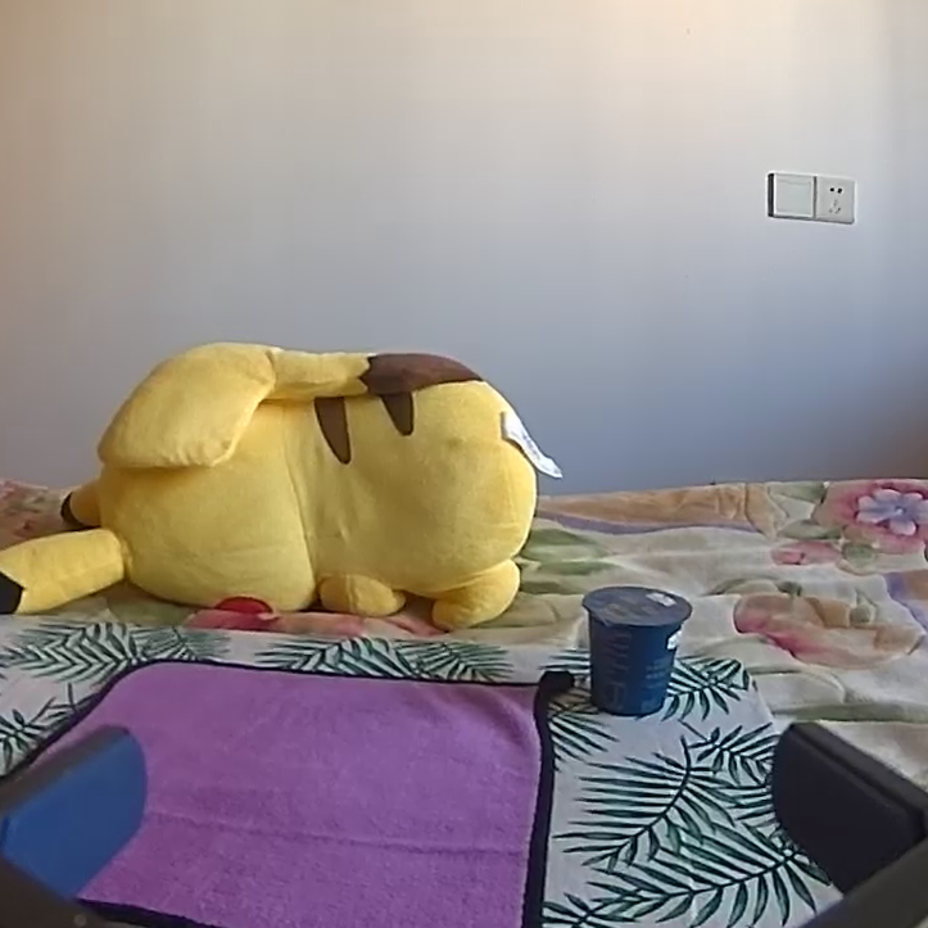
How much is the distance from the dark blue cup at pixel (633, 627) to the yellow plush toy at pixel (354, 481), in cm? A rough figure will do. Roughly 30 cm.
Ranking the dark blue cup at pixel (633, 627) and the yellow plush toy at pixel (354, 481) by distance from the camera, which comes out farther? The yellow plush toy is more distant.
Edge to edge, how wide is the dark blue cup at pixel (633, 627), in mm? About 52 mm across.
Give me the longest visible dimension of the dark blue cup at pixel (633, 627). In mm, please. 81 mm.
